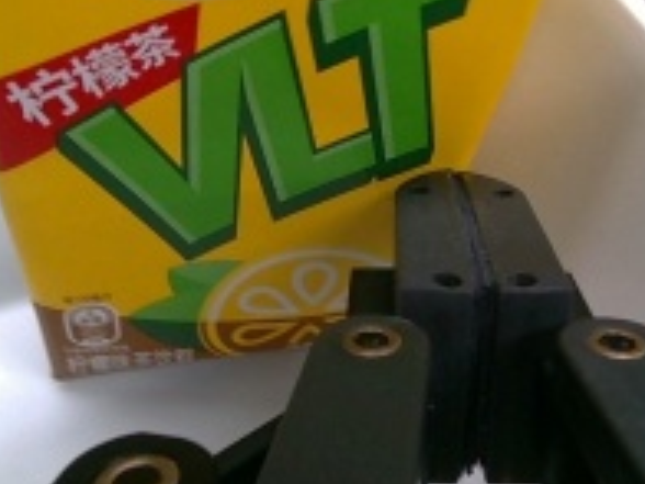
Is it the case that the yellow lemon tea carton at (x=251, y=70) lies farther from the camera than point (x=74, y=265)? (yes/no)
no

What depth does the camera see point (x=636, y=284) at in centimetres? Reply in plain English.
It's roughly 9.9 centimeters from the lens.

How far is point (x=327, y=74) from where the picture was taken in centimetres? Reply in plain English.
Looks like 8.5 centimeters.

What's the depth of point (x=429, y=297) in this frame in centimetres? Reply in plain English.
7.6 centimeters.

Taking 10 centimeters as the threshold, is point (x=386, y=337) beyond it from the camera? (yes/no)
no

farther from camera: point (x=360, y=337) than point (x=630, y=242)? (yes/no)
no

